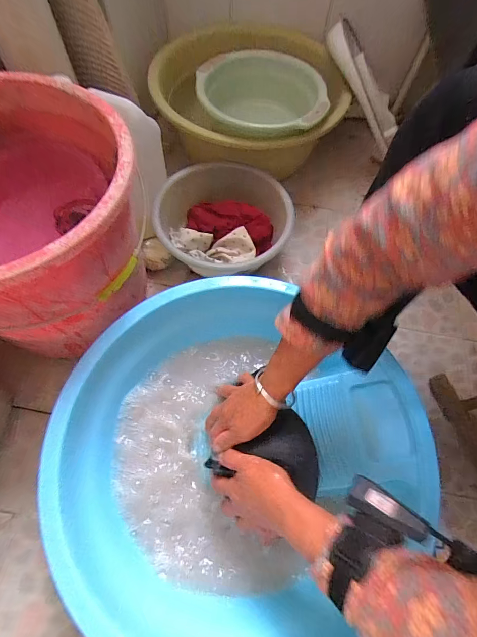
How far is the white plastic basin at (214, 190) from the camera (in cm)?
71.3
